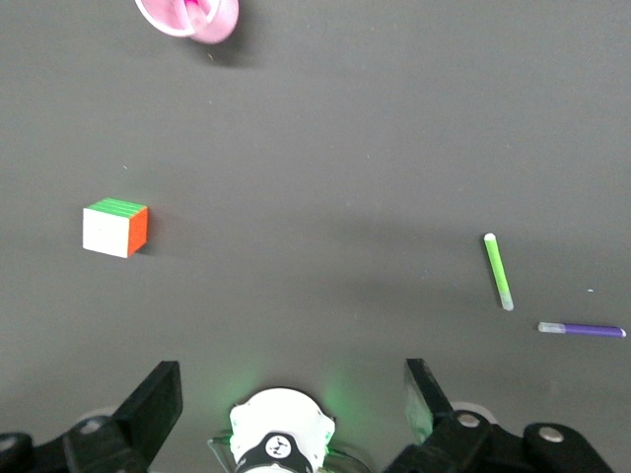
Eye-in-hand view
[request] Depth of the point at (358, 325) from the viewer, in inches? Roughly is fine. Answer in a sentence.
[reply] Looking through the camera, the point at (358, 325) is about 25 inches away.
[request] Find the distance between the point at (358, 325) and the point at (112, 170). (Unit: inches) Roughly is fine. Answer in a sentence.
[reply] The Euclidean distance from the point at (358, 325) to the point at (112, 170) measures 17 inches.
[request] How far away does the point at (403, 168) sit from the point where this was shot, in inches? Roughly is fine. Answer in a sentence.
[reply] The point at (403, 168) has a depth from the camera of 21 inches.
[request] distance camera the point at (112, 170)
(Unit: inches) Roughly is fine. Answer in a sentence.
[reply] The camera sees the point at (112, 170) at a depth of 22 inches.
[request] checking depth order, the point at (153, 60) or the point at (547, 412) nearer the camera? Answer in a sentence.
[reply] Of the point at (153, 60) and the point at (547, 412), the shallower in depth is the point at (153, 60).
